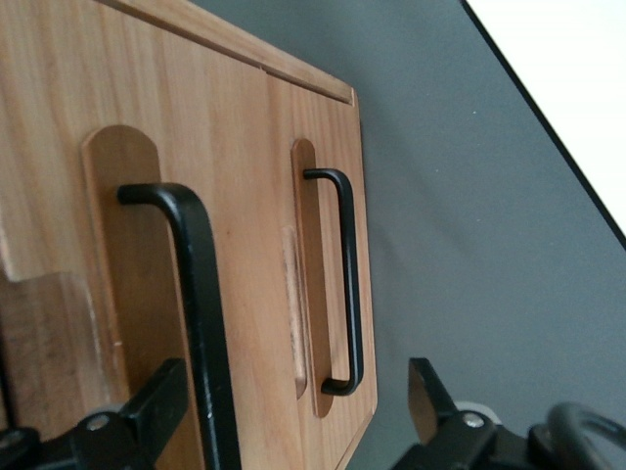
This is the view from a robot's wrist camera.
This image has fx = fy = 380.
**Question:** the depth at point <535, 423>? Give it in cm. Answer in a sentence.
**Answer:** From the viewpoint of this photo, point <535, 423> is 35.2 centimetres away.

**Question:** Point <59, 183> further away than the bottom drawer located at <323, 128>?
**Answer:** no

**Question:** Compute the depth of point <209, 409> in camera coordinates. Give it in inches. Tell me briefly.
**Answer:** The depth of point <209, 409> is 5.1 inches.

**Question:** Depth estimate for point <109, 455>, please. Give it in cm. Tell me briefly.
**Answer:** Point <109, 455> appears at a camera distance of 8.2 centimetres.

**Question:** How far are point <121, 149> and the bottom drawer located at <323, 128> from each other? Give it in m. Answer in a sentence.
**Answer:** The actual distance between point <121, 149> and the bottom drawer located at <323, 128> is close to 0.189 metres.

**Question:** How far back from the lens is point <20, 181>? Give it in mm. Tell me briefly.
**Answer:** Looking through the camera, point <20, 181> is about 107 millimetres away.

